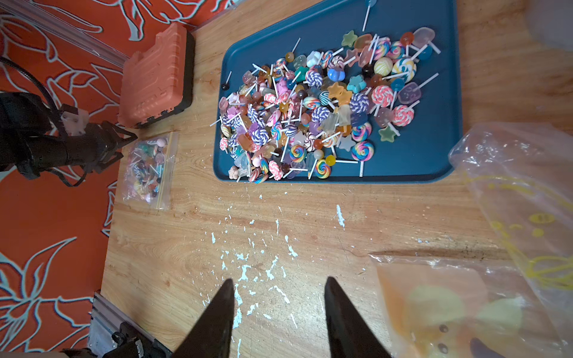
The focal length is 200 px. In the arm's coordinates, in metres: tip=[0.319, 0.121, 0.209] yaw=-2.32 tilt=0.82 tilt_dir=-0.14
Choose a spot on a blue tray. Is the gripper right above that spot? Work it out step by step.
Blue tray: at (412, 159)
Where the gripper would land: (360, 242)
Gap right in the image ≈ 0.065 m
Gap up in the image ≈ 0.093 m
Image right, in the arm's axes = (cos(yaw), sin(yaw)) = (cos(-2.32), sin(-2.32)) = (-0.681, -0.732)
Image up, in the arm's axes = (-sin(yaw), cos(yaw)) = (0.732, -0.681)
Move = gap right × image right + gap up × image up = 0.065 × (-0.681, -0.732) + 0.093 × (0.732, -0.681) = (0.024, -0.111) m
Goal = tip + move = (0.319, 0.121) + (0.024, -0.111) = (0.343, 0.010) m
Length of the move = √(0.024² + (-0.111)²) = 0.114 m
Lined up (within 0.02 m)? 0.114 ≥ 0.02, so no
